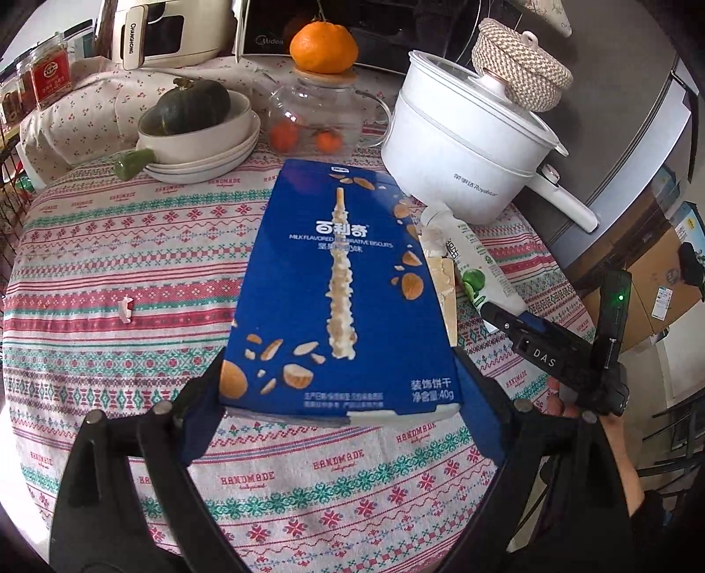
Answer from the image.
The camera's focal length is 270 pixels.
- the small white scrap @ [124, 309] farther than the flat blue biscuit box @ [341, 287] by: 68 millimeters
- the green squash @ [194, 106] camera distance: 230 millimeters
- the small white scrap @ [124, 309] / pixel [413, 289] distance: 239 millimeters
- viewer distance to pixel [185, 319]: 202 millimeters
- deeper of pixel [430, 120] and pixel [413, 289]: Pixel [430, 120]
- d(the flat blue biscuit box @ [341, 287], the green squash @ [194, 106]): 282 millimeters
